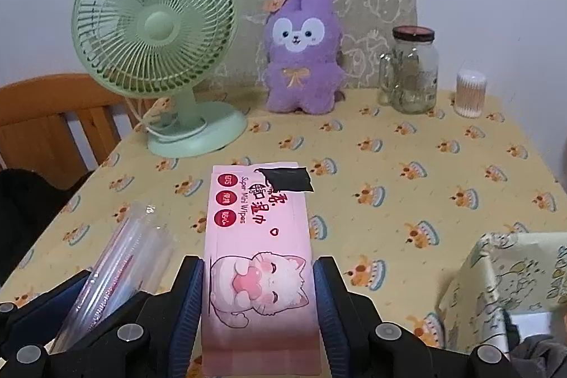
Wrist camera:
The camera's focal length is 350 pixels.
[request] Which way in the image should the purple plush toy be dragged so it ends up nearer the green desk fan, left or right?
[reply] Left
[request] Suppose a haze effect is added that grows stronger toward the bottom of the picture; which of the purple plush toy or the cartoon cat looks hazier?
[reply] The cartoon cat
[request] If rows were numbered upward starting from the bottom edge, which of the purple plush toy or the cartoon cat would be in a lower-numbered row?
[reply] The cartoon cat
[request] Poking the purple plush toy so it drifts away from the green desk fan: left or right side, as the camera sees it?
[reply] Left
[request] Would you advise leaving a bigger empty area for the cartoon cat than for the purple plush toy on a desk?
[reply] No
